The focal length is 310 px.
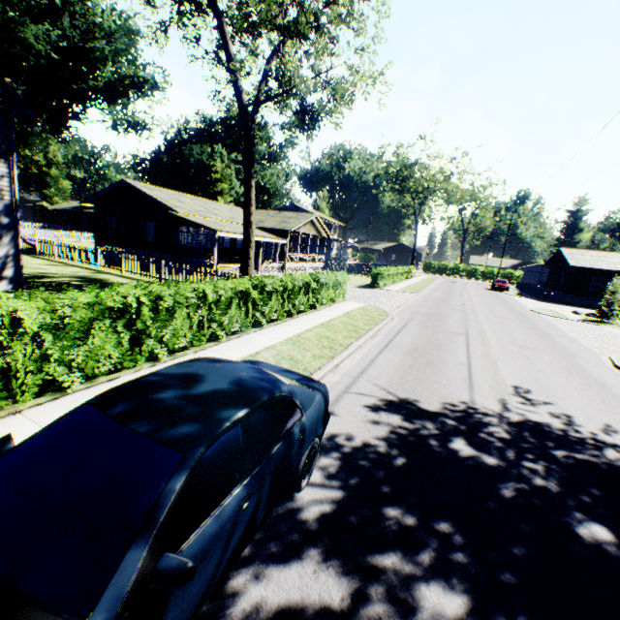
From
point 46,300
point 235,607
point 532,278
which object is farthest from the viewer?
point 532,278

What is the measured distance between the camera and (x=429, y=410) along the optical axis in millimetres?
6762

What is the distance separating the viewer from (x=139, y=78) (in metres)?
41.8

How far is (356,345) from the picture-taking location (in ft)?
34.5

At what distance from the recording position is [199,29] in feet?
61.9

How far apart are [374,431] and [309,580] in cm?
296

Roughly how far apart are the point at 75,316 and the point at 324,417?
4.66 metres

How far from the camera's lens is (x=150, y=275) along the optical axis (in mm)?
18891

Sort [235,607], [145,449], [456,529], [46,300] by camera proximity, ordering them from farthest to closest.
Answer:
[46,300]
[456,529]
[235,607]
[145,449]

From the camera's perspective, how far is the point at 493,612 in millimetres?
2945

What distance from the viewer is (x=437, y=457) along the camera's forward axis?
5160 mm

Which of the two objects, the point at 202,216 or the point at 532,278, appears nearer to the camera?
the point at 202,216

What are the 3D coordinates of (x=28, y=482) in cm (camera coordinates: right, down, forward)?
(-204, 125, 224)

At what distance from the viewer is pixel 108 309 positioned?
608cm

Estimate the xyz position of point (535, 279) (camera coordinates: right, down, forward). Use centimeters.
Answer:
(5345, -724, 7356)

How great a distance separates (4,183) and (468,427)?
17.4 m

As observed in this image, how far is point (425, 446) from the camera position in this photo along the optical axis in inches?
214

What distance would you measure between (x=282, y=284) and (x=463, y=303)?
1899 centimetres

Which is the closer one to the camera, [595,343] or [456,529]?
[456,529]

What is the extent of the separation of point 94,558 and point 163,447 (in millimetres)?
722

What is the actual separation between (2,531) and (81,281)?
17.4 meters

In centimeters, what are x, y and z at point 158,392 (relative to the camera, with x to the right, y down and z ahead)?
(-147, 80, 301)

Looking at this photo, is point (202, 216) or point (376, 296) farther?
point (202, 216)
